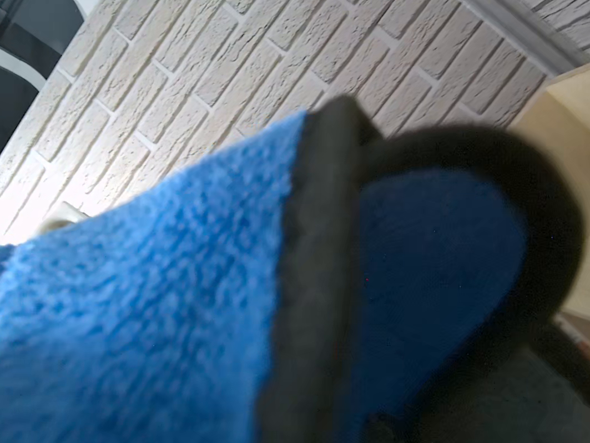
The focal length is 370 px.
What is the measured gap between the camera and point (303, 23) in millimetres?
677

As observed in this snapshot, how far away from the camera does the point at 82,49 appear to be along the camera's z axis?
650 mm

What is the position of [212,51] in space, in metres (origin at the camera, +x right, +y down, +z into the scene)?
(-0.155, -0.288, 0.668)

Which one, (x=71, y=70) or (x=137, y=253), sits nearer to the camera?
(x=137, y=253)

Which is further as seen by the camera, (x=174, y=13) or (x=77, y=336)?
(x=174, y=13)

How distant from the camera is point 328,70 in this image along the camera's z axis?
26.91 inches

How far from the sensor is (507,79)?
712 millimetres

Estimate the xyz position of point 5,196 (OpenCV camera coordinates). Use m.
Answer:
(-0.573, -0.046, 0.652)

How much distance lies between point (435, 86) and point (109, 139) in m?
0.593

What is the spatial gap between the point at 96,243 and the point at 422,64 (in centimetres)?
72.5

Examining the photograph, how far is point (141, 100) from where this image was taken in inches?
26.08

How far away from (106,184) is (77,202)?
6.8 cm

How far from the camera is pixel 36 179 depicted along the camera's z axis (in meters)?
0.655

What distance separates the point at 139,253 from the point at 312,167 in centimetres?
3.2

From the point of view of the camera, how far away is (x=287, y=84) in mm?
679

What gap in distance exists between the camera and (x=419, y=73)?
0.696 meters

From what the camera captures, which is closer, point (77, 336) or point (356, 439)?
point (77, 336)
